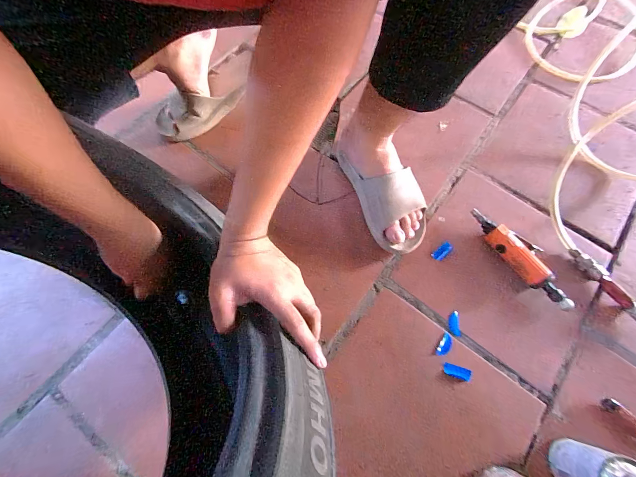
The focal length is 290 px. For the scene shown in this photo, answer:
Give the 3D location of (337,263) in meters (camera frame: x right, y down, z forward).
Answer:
(0.036, 0.046, 0.548)

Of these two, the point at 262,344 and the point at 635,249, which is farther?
the point at 635,249

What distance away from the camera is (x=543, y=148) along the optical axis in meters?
0.662

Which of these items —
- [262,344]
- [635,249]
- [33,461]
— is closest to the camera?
[262,344]

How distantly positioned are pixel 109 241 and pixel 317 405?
1.025 feet

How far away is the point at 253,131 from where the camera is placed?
29.4cm

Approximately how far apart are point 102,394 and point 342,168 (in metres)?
0.559

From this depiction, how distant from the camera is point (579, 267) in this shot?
1.759ft

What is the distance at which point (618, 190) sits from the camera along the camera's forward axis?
609mm

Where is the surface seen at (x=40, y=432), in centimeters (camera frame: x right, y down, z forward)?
(-40.6, 28.4, 43.0)

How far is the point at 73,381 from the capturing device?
0.458 metres

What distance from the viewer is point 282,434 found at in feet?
0.654

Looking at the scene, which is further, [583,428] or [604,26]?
[604,26]

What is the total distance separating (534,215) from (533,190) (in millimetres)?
79

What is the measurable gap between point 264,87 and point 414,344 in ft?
1.420

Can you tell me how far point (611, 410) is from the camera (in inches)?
16.95

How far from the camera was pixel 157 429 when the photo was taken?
1.445ft

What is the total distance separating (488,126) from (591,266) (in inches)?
13.70

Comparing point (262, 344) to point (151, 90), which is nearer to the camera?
point (262, 344)

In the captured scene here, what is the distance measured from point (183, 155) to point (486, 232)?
0.620 metres

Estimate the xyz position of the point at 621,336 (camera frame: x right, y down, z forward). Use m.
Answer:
(0.525, 0.169, 0.507)

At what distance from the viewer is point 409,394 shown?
45.3cm

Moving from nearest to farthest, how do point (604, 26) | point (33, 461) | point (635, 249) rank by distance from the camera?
point (33, 461) → point (635, 249) → point (604, 26)
